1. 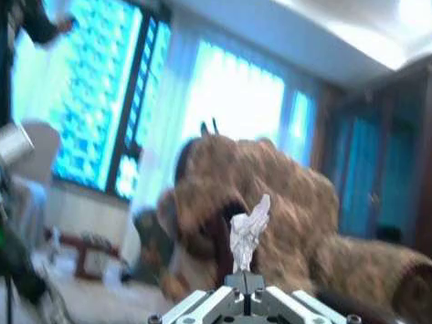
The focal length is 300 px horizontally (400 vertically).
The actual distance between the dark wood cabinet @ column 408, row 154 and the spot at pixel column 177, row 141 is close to 2.4 meters.
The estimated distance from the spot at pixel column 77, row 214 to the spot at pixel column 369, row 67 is 3.6 meters.
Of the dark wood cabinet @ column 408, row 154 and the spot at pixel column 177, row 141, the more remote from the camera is the spot at pixel column 177, row 141.
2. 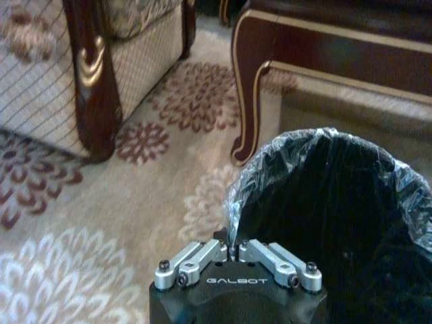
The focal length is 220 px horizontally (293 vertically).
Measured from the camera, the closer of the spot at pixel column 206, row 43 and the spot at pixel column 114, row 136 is the spot at pixel column 114, row 136.
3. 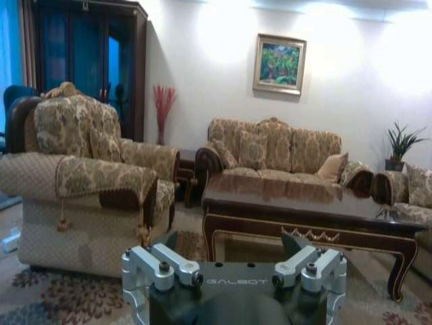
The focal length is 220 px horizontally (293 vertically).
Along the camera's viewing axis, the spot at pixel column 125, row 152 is 2.3 meters out.
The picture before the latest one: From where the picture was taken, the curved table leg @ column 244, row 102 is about 0.7 meters away.
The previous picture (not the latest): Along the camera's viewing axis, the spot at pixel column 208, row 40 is 1.6 meters out.
